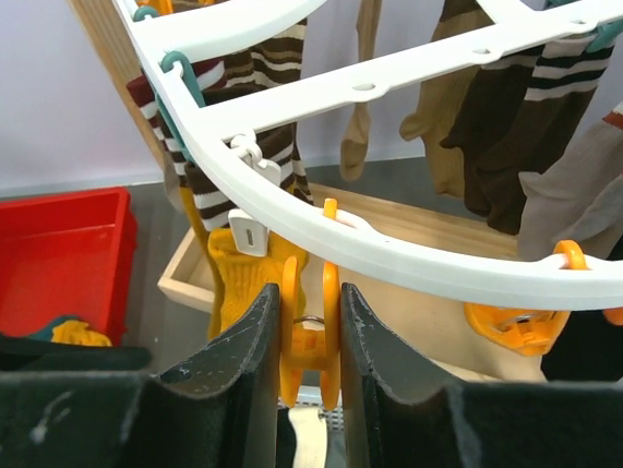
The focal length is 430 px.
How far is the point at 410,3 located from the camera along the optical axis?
0.558m

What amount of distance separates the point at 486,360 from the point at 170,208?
22.01 inches

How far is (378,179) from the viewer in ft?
2.466

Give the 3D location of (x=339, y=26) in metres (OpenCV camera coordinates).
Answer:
(0.039, -0.281, 0.576)

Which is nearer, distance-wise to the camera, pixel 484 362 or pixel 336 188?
pixel 484 362

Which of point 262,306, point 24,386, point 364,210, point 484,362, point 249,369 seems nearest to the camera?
point 24,386

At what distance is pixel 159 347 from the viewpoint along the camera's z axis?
0.616 m

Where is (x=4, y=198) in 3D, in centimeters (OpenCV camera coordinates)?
(-57.9, -6.8, 81.6)

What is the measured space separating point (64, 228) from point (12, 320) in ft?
0.537

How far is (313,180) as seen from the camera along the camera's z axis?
30.05 inches

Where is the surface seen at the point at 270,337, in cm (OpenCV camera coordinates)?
(-0.9, 2.3, 9.6)

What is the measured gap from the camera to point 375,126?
72.4 centimetres

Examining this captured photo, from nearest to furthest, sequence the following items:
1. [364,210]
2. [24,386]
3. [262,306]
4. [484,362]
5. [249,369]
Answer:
[24,386] → [249,369] → [262,306] → [484,362] → [364,210]

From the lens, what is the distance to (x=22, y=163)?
0.777m

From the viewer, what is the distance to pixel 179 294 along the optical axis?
60.9 centimetres

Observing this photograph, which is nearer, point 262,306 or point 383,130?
point 262,306

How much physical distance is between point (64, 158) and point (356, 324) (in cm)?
82.3

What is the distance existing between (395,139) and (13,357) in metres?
0.646

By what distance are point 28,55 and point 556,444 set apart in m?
0.759

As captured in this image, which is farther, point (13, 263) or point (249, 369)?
point (13, 263)

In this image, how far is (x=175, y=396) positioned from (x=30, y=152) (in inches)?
34.79

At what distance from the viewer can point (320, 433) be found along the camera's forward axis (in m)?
0.461

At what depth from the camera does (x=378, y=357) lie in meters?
0.084
